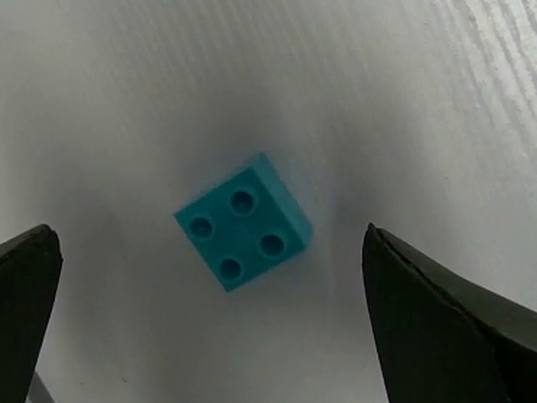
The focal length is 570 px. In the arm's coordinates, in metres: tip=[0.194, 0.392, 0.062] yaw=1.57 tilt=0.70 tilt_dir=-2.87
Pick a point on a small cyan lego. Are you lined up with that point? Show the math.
Small cyan lego: pixel (243, 223)
Going straight down, the gripper lands at: (232, 213)
Error right in the picture: about 0.003 m
Error up in the picture: about -0.003 m
Picture right, in the arm's axes = (cos(yaw), sin(yaw)) = (cos(1.57), sin(1.57)) = (0.001, 1.000)
Picture up, in the arm's axes = (-sin(yaw), cos(yaw)) = (-1.000, 0.001)
Move = error right * picture right + error up * picture up = 0.003 * (0.001, 1.000) + (-0.003) * (-1.000, 0.001) = (0.003, 0.003) m
Goal = tip + move = (0.194, 0.392) + (0.003, 0.003) = (0.197, 0.395) m
Distance to move = sqrt(0.003^2 + 0.003^2) = 0.004 m
Lined up (within 0.02 m)? 0.004 < 0.02, so yes
